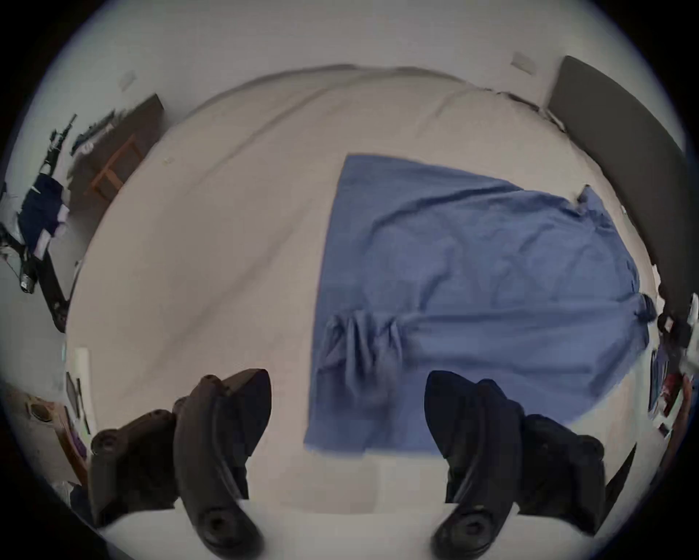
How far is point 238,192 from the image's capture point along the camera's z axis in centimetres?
24.6

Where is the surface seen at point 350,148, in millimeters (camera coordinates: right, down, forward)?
(1, -197, 269)

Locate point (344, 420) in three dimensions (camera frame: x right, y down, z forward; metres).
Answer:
(-0.004, 0.109, 0.138)

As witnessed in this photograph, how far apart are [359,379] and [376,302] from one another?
0.215 ft

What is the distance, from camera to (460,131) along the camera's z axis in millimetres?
302

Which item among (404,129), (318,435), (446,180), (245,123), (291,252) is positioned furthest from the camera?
(245,123)

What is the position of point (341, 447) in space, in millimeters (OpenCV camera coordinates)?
(-7, 131, 129)

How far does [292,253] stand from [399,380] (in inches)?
5.95

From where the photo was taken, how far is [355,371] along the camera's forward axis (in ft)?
0.503

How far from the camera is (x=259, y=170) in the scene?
262mm

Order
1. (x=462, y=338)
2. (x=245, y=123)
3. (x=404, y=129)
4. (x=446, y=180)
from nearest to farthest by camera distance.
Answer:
(x=462, y=338) < (x=446, y=180) < (x=404, y=129) < (x=245, y=123)

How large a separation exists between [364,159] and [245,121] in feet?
1.203

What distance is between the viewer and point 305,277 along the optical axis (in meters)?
0.189

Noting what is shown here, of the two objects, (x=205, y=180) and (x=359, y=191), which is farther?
(x=205, y=180)

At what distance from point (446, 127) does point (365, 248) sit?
34.2 centimetres

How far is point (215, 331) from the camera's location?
171 millimetres

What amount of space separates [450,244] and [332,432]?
0.675ft

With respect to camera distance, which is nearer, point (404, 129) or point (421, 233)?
point (421, 233)

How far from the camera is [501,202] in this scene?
0.727 ft

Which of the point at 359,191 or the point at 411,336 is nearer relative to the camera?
the point at 411,336

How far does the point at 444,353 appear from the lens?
6.06 inches

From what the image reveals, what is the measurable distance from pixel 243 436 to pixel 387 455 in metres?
0.120

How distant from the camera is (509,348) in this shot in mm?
150
